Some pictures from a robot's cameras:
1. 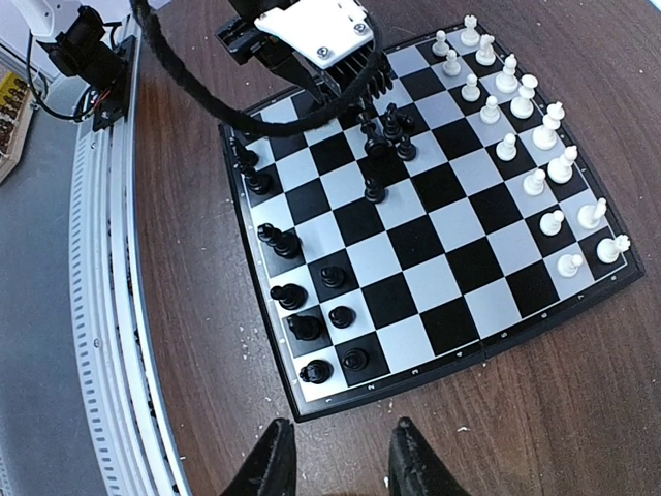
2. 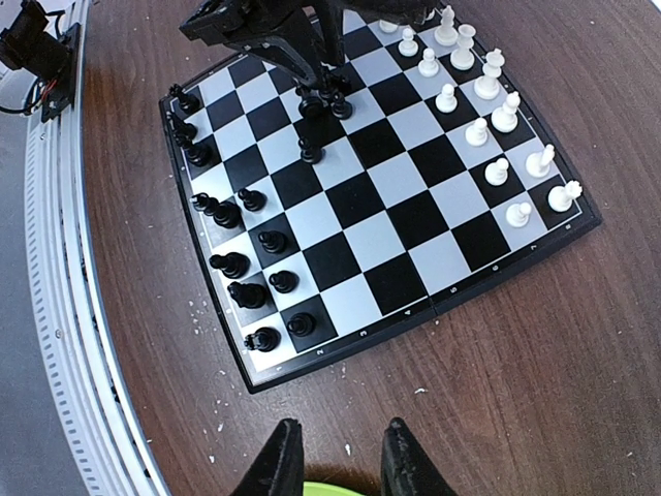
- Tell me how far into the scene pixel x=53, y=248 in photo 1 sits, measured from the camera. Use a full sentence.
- The range from the camera to pixel x=53, y=248 in photo 1 is 37.9 centimetres.
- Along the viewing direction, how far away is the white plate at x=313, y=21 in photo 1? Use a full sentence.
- The image puts the white plate at x=313, y=21 in photo 1 at a depth of 17.5 centimetres.
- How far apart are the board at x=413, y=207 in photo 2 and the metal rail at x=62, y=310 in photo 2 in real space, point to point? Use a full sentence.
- The straight-line distance between the board at x=413, y=207 in photo 2 and the metal rail at x=62, y=310 in photo 2 is 36.6 centimetres.
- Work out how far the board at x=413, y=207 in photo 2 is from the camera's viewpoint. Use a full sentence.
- The board at x=413, y=207 in photo 2 lies at roughly 23.0 centimetres from the camera.
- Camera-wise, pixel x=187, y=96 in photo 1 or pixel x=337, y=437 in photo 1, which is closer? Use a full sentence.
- Of pixel x=187, y=96 in photo 1 and pixel x=337, y=437 in photo 1, nearest the camera position is pixel x=337, y=437 in photo 1.
